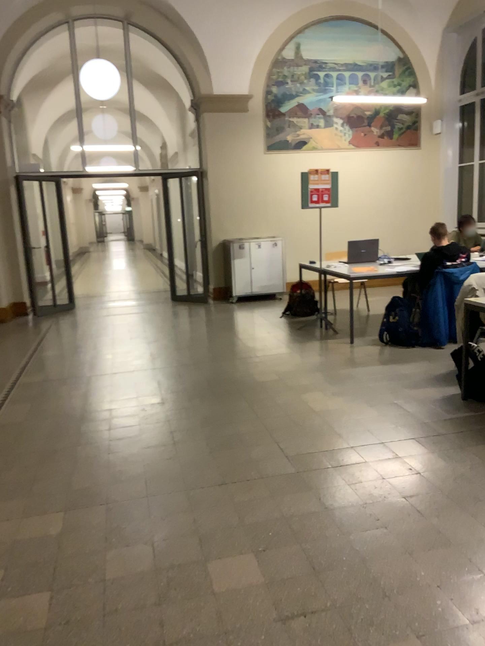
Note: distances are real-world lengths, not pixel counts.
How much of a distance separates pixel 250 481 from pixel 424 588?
106 centimetres

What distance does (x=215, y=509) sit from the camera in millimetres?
2561

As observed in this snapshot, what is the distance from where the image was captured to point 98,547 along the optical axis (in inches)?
91.2

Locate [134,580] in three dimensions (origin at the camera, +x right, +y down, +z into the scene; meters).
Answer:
(-0.42, 1.02, 2.09)

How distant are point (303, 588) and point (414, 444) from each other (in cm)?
142

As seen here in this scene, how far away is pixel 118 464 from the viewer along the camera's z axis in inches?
121

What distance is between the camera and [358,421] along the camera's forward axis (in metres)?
3.54

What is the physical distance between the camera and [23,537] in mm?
2426

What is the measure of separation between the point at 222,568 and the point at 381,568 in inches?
24.3

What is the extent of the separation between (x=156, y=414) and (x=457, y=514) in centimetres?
213

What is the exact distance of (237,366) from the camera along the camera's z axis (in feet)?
16.0

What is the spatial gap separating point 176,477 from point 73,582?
88 centimetres

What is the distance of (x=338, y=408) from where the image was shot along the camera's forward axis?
3777 millimetres

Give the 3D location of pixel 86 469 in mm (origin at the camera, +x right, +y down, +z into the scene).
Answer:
(-875, 864, 3047)

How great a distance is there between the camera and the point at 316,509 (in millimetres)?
2514

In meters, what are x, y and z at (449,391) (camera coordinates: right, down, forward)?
(1.54, 0.56, 4.01)

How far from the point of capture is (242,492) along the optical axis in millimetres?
2713
